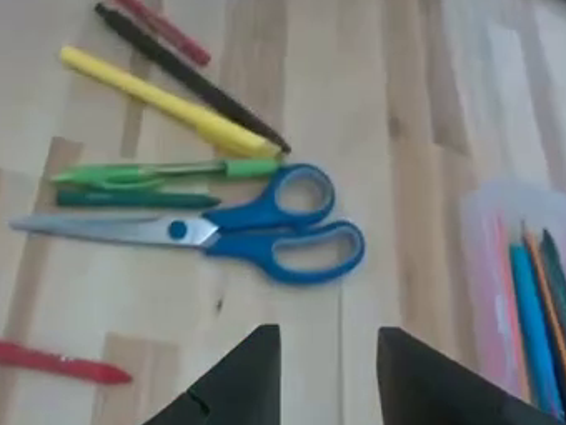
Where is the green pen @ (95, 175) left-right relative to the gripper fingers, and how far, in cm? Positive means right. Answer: -10.5
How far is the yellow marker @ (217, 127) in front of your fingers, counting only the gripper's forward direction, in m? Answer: 0.233
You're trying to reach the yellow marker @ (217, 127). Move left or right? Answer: left
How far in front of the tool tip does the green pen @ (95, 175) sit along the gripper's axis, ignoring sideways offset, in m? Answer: 0.178
